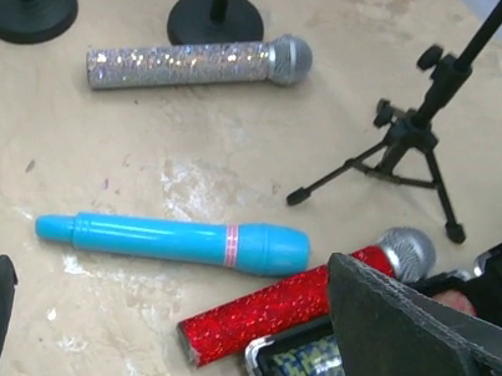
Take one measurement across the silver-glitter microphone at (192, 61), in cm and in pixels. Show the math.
Physical size ≈ 22.8 cm
Endpoints: (87, 64), (312, 59)
Size in pixels = sqrt((312 - 87)^2 + (64 - 59)^2) = 225 px
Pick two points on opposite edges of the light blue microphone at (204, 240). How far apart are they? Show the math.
Physical size ≈ 23.4 cm
Endpoints: (39, 217), (309, 256)
Size in pixels = sqrt((309 - 39)^2 + (256 - 217)^2) = 273 px
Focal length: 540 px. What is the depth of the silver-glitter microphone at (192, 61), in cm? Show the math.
Depth = focal length * physical size / size in pixels = 540 * 22.8 / 225 = 54.7 cm
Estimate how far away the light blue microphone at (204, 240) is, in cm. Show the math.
Depth = focal length * physical size / size in pixels = 540 * 23.4 / 273 = 46.3 cm
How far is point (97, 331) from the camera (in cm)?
45.1
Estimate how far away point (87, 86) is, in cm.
57.3
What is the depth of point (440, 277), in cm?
45.2
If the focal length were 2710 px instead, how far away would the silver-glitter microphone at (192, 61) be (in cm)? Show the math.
Depth = focal length * physical size / size in pixels = 2710 * 22.8 / 225 = 274.6 cm
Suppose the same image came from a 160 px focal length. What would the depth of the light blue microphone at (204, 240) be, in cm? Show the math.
Depth = focal length * physical size / size in pixels = 160 * 23.4 / 273 = 13.7 cm
